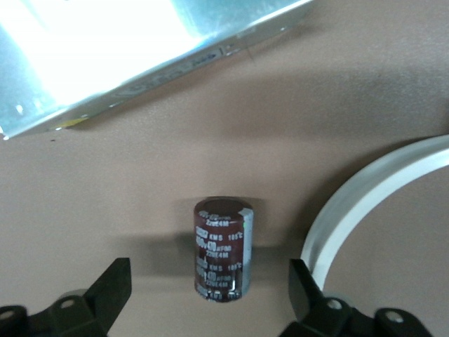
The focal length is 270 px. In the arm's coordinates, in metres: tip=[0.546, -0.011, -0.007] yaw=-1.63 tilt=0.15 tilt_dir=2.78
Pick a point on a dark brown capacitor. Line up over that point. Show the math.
Dark brown capacitor: at (222, 249)
Spot straight below the gripper: (209, 274)
Error right in the image ≈ 0.010 m
Error up in the image ≈ 0.033 m
Image right, in the arm's axes = (cos(yaw), sin(yaw)) = (cos(-1.63), sin(-1.63)) = (-0.059, -0.998)
Image up, in the arm's axes = (-sin(yaw), cos(yaw)) = (0.998, -0.059)
Move = error right × image right + error up × image up = 0.010 × (-0.059, -0.998) + 0.033 × (0.998, -0.059) = (0.032, -0.012) m
Target = tip + move = (0.546, -0.011) + (0.032, -0.012) = (0.578, -0.023) m
Length of the move = √(0.032² + (-0.012)²) = 0.034 m
Lined up before the move (within 0.02 m)? 0.034 ≥ 0.02, so no
